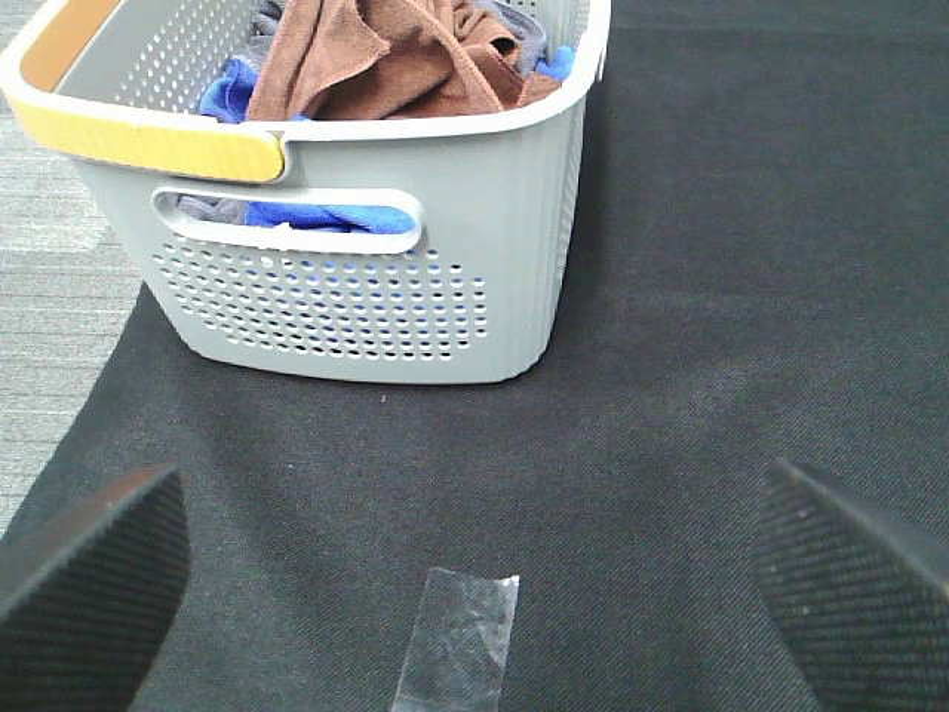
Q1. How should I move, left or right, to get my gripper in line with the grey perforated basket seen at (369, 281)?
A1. Left.

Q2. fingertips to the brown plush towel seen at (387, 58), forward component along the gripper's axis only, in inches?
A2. ~15.0 inches.

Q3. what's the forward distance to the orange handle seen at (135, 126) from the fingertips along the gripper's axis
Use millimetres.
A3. ~201 millimetres.

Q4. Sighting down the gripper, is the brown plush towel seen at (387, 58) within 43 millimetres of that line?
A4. No.

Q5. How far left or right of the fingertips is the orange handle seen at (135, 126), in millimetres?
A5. 130 millimetres left.

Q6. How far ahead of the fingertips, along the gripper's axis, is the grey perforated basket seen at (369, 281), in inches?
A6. ~9.3 inches.

